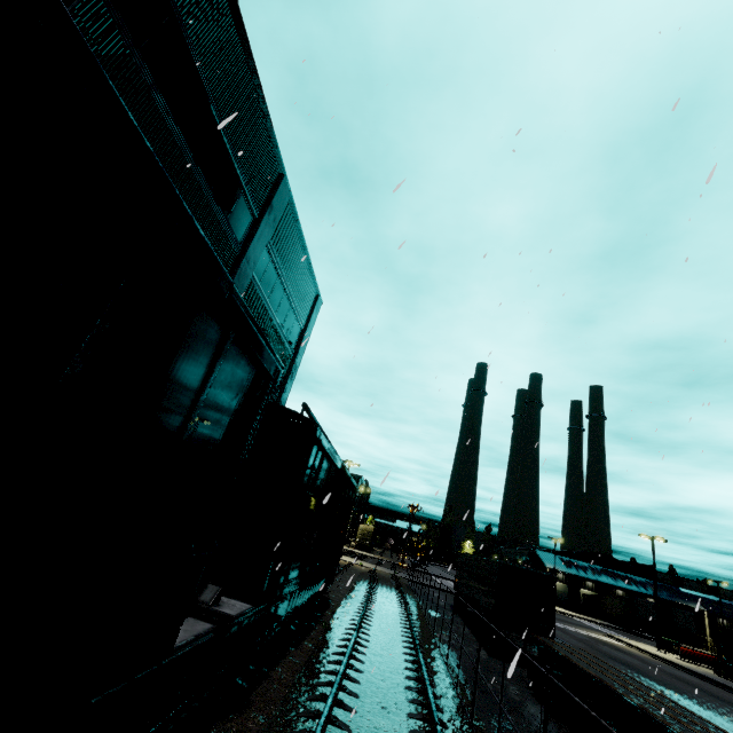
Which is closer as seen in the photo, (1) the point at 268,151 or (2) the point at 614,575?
(1) the point at 268,151

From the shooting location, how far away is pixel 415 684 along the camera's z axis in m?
9.41

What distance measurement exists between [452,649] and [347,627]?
4912 mm

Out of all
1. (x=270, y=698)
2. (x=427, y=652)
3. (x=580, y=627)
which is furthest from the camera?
(x=580, y=627)

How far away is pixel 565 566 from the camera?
63.0 metres

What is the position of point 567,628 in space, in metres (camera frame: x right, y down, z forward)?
(19.30, 25.13, 35.19)

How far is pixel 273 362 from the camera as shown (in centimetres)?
484

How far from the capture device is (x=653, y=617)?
163 ft

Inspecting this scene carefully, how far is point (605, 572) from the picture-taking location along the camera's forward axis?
2525 inches

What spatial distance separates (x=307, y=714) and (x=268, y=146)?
52.6 ft

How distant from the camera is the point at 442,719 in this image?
7.64 meters

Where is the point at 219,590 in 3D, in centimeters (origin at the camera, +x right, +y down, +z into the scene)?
(-241, 367, 600)

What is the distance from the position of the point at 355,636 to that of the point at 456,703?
344 centimetres

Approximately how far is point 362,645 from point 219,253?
13.1 meters

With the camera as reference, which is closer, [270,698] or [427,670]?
[270,698]

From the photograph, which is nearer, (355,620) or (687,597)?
(355,620)

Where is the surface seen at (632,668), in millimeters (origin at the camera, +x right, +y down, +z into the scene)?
(16529, 18733, 22750)

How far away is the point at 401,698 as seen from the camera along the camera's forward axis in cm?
835

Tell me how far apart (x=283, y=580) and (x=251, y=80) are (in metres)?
14.2

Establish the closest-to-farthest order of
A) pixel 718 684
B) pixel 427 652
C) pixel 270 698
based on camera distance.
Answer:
pixel 270 698, pixel 427 652, pixel 718 684

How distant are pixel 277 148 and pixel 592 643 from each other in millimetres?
40360

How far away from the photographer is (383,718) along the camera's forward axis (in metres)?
7.22

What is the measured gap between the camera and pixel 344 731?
636 cm
